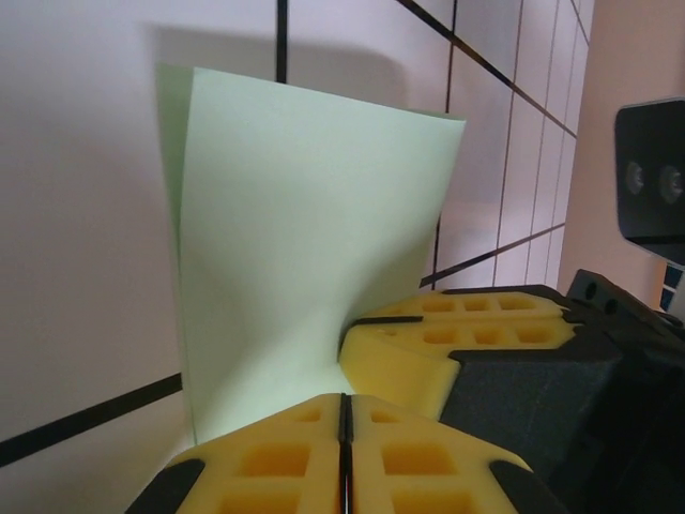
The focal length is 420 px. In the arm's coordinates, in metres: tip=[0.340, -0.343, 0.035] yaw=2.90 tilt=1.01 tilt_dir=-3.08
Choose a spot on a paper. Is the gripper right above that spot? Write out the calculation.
Paper: pixel (313, 192)
Where the gripper would land: (264, 383)
Offset right in the picture: about 0.014 m
Offset up in the picture: about 0.048 m
Picture right, in the arm's axes = (cos(yaw), sin(yaw)) = (cos(2.90), sin(2.90)) = (-0.971, 0.239)
Picture up, in the arm's axes = (-sin(yaw), cos(yaw)) = (-0.239, -0.971)
Move = offset right * picture right + offset up * picture up = 0.014 * (-0.971, 0.239) + 0.048 * (-0.239, -0.971) = (-0.025, -0.043) m
Target = tip + move = (0.340, -0.343) + (-0.025, -0.043) = (0.315, -0.386) m
Length of the move = sqrt((-0.025)^2 + (-0.043)^2) = 0.050 m
Lined up (within 0.02 m)? 0.050 >= 0.02, so no
